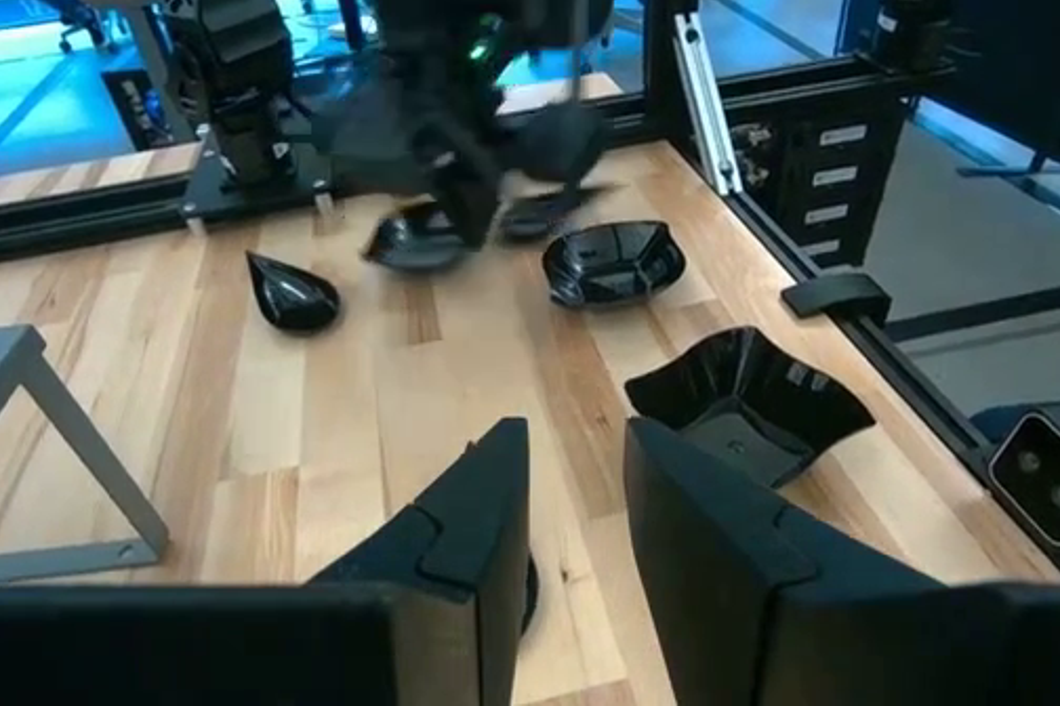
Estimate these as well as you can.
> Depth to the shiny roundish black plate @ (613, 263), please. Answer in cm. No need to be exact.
Depth: 44 centimeters.
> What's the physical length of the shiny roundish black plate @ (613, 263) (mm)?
89 millimeters.
